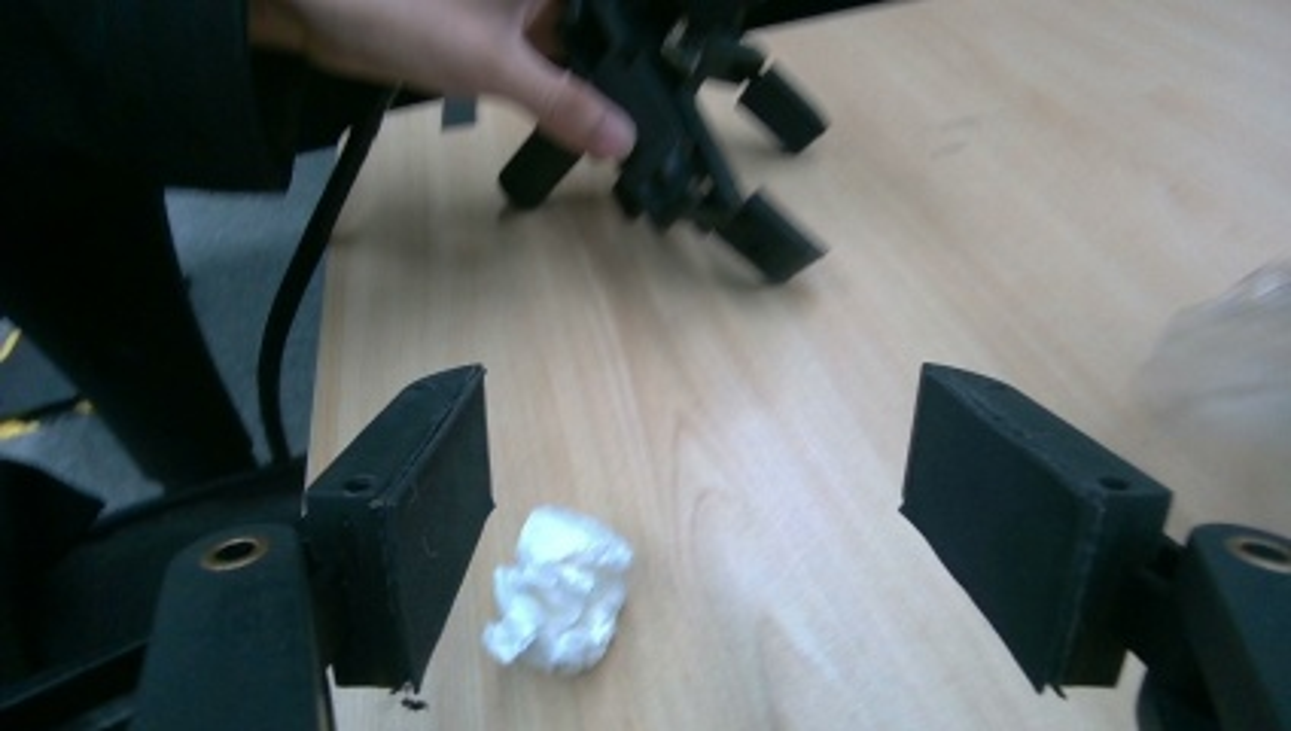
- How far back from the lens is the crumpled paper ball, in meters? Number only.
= 0.169
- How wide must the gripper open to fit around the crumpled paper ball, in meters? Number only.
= 0.034
